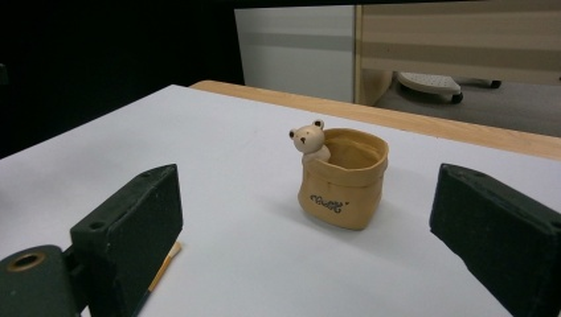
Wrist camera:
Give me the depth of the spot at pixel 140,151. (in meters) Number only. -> 0.455
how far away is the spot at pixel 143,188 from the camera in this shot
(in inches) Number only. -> 3.0
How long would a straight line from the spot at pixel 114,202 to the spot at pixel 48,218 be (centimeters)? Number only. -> 36.9
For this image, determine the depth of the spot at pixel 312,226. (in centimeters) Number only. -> 28.8
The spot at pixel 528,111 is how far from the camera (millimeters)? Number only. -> 1555
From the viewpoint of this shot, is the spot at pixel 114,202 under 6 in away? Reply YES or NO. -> YES
